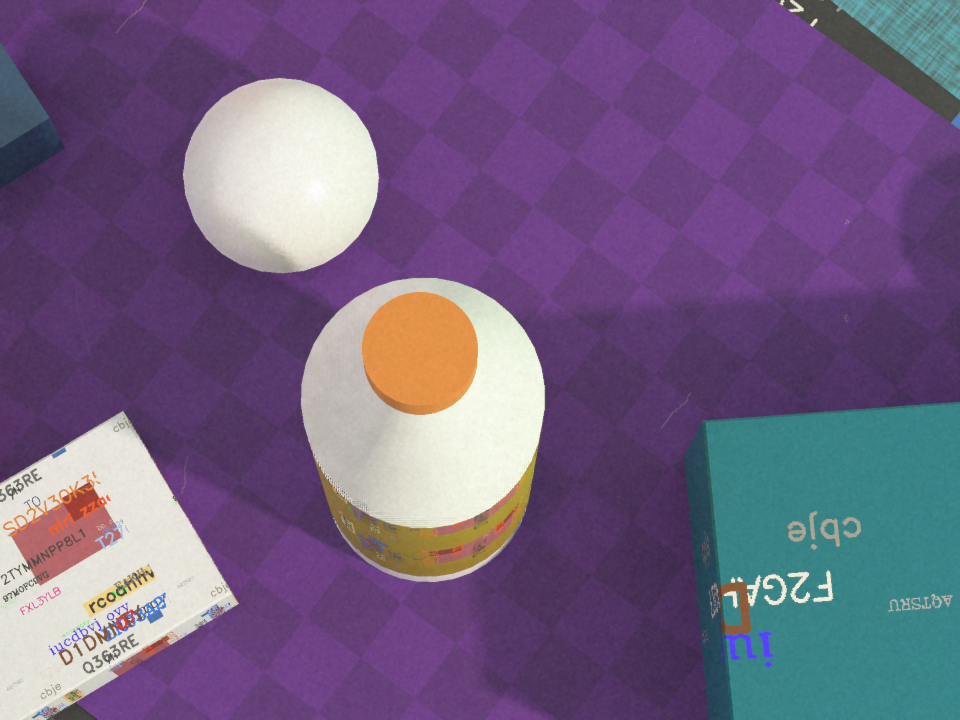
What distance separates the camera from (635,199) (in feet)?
3.02

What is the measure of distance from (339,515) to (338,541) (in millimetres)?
64

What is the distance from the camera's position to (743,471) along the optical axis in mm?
830

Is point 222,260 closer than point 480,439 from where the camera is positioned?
No

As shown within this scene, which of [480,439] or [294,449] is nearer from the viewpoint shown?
[480,439]

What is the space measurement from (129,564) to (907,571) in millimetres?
248

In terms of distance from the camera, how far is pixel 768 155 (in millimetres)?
923

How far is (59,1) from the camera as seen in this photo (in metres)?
0.93

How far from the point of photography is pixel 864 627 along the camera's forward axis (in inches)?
32.29

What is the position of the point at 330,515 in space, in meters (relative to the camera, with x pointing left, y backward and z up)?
(0.050, -0.896, -0.052)

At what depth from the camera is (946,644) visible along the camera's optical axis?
2.688 feet

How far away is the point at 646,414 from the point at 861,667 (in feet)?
0.43

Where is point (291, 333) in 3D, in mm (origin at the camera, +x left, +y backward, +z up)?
(64, -909, 9)

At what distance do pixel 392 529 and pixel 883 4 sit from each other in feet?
3.06

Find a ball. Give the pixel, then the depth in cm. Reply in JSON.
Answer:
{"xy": [281, 175], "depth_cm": 85.4}

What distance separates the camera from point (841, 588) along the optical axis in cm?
82.3

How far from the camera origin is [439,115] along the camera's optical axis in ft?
3.03
